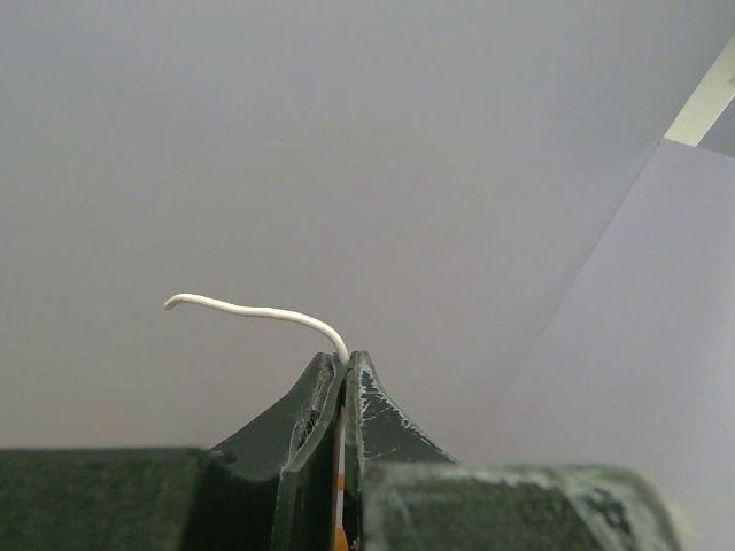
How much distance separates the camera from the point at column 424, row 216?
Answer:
67.7 cm
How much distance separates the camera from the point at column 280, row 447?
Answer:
7.7 cm
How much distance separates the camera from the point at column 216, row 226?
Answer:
55.5 cm
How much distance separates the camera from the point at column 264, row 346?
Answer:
65.9 cm
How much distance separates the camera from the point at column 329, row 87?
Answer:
54.0 cm
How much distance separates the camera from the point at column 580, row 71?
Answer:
68.6 cm
